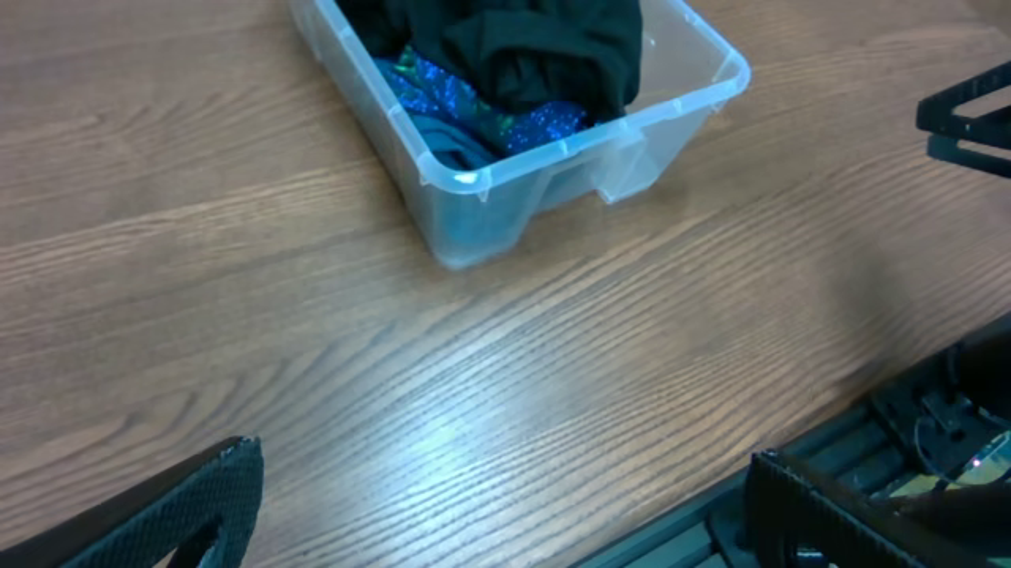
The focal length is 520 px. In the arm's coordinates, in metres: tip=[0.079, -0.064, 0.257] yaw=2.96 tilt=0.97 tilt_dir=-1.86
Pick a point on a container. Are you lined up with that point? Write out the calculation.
Container: pixel (471, 207)
Going straight down, the gripper lands at: (436, 537)
Offset right in the image ≈ 0.005 m
Offset up in the image ≈ 0.192 m
Image right, in the arm's axes = (cos(yaw), sin(yaw)) = (cos(2.96), sin(2.96)) = (-0.984, 0.181)
Image up, in the arm's axes = (-sin(yaw), cos(yaw)) = (-0.181, -0.984)
Move = offset right × image right + offset up × image up = 0.005 × (-0.984, 0.181) + 0.192 × (-0.181, -0.984) = (-0.040, -0.188) m
New position = tip + move = (0.079, -0.064) + (-0.040, -0.188) = (0.039, -0.252) m
Length of the move = √((-0.040)² + (-0.188)²) = 0.192 m
Lined up (within 0.02 m)? 0.192 ≥ 0.02, so no
